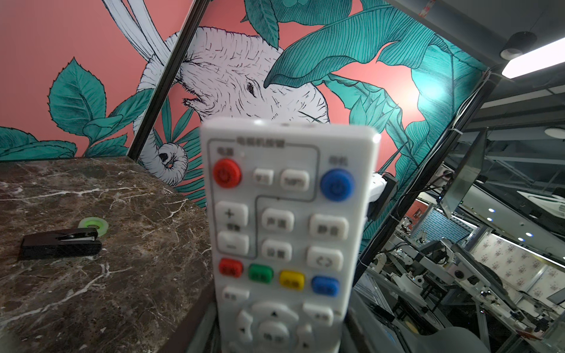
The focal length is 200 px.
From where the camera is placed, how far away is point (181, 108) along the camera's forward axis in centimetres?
81.3

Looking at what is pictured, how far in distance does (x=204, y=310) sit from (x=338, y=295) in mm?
48

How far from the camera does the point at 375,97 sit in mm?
728

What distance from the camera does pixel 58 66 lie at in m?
0.481

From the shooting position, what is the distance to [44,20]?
1.381ft

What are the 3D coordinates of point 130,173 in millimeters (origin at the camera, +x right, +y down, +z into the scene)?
(-544, -10, 699)

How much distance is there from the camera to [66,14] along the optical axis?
1.466 feet

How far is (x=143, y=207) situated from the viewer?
23.46 inches

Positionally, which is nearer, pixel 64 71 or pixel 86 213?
pixel 86 213

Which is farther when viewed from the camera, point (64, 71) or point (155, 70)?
point (155, 70)

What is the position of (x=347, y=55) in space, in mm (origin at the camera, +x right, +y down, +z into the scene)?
(231, -407, 713)

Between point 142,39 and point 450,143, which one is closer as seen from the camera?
point 142,39

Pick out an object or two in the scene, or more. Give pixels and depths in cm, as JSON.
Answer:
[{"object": "black stapler", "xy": [60, 245], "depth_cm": 35.1}, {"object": "green tape roll", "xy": [95, 223], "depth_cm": 44.8}]

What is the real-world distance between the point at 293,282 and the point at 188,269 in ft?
1.755

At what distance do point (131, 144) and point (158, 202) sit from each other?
34.2 cm

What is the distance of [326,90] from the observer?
0.739m

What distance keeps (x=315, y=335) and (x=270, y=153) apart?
61 mm

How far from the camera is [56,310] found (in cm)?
30.1
